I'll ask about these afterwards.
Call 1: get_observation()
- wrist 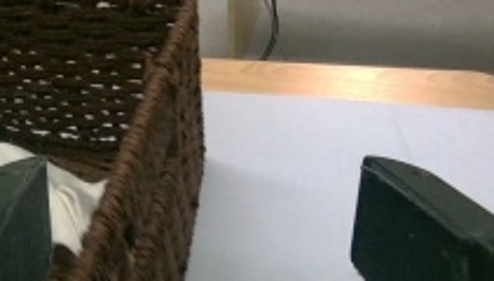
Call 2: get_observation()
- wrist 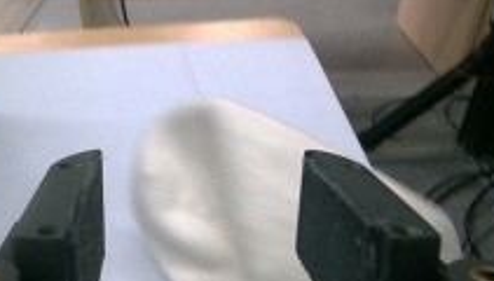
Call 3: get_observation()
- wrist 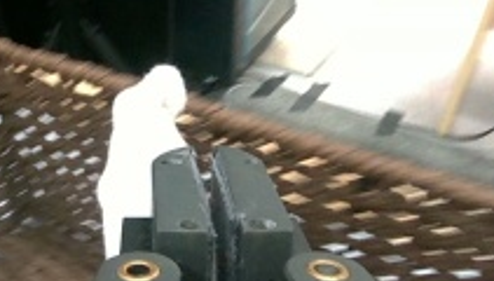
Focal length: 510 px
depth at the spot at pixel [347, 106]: 170.6cm.
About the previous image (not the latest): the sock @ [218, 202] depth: 23.2cm.
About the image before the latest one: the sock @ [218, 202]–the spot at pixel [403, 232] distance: 16.0cm.
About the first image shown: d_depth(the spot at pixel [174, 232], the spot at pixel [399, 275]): 16.0cm.
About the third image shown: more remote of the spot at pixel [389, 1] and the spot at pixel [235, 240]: The spot at pixel [389, 1].
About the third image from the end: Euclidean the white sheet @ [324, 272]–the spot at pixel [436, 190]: 20.7cm.
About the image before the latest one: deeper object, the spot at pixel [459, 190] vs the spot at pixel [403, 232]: The spot at pixel [459, 190].
